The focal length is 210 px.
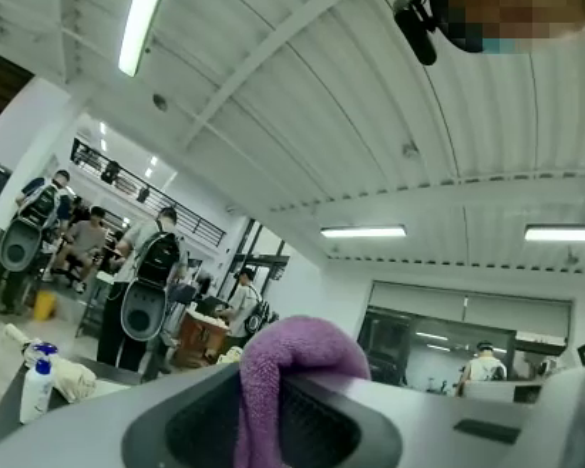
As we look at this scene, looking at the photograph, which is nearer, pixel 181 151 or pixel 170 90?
pixel 170 90

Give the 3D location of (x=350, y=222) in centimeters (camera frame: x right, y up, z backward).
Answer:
(87.6, 17.6, -327.1)

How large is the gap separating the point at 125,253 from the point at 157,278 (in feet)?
1.251

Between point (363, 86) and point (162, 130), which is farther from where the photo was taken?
point (162, 130)

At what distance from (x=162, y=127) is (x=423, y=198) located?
3.330 meters

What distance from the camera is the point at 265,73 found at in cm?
160.3

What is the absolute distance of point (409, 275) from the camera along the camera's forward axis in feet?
12.319

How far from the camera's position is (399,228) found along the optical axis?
2394 millimetres

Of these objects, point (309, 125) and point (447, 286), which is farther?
point (447, 286)

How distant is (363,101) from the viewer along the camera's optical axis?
1618 mm

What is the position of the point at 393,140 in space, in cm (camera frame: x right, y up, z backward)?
(91.3, 83.8, -184.4)

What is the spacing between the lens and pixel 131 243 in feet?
4.718

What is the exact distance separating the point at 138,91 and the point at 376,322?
5146 millimetres

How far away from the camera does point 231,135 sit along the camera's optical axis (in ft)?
7.913

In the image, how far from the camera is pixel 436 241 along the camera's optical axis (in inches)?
114.39

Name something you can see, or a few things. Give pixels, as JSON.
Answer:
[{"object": "cloth", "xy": [273, 430]}]

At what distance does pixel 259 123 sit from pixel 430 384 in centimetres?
440.8

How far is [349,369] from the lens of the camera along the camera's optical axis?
0.302ft
